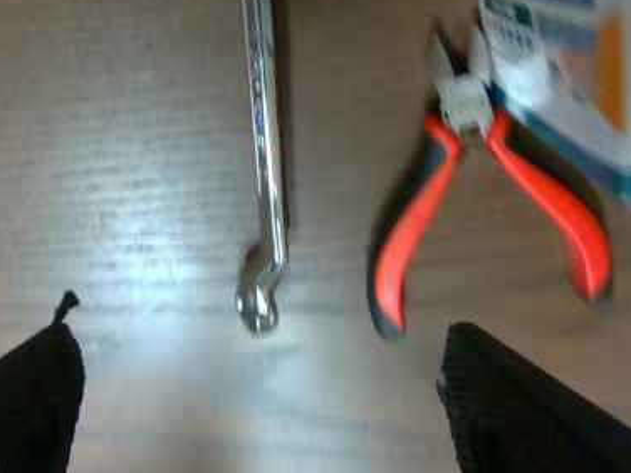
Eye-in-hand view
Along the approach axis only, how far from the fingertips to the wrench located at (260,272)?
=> About 92 mm
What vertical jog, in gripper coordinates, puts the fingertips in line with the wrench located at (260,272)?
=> 45 mm down
